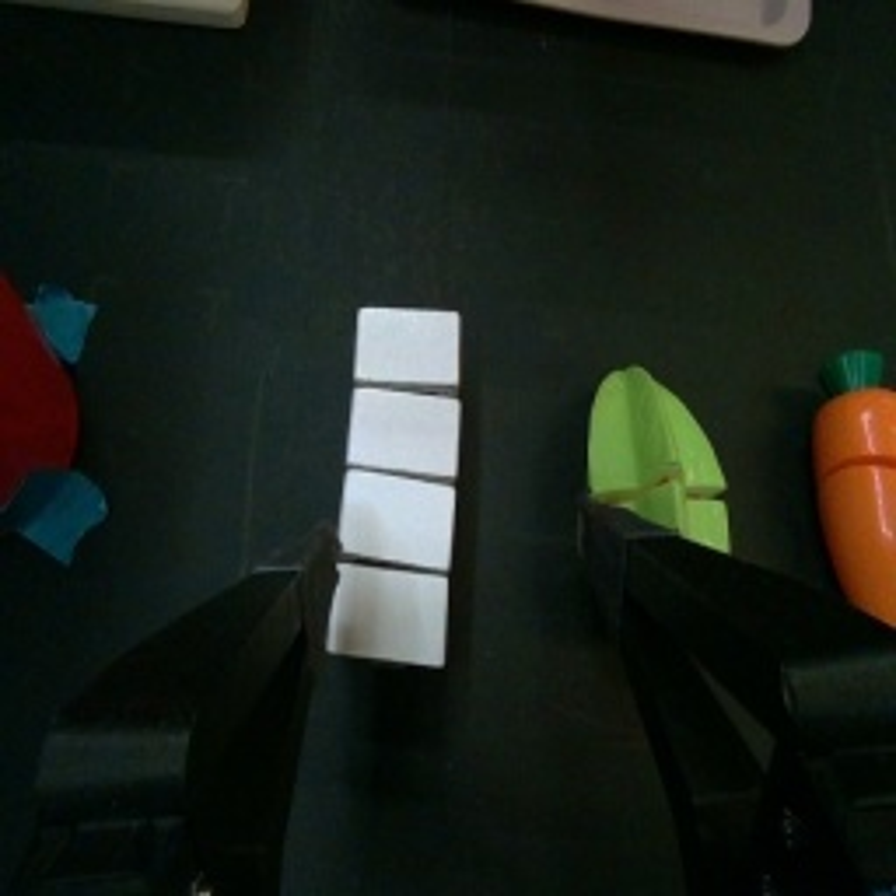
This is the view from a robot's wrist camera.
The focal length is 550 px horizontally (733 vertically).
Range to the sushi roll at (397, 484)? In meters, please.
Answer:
Close to 0.17 meters.
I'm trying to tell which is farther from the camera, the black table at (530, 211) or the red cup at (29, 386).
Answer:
I'd go with the black table.
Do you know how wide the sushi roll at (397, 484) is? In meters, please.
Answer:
Something like 0.03 meters.
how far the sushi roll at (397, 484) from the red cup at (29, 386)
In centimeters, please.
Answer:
It's about 11 centimeters.
